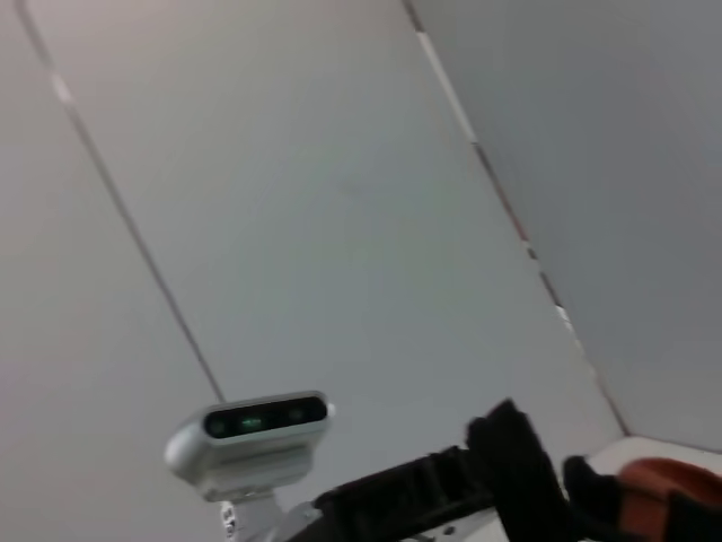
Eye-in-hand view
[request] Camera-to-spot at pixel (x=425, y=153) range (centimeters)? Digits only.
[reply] 80.8
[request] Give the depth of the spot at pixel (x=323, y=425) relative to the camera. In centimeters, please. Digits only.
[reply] 37.1
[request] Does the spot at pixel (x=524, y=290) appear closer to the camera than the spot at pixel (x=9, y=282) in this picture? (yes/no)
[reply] no
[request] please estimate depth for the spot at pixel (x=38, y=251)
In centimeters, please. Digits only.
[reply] 71.3
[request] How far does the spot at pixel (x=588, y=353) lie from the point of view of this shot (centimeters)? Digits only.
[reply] 81.6
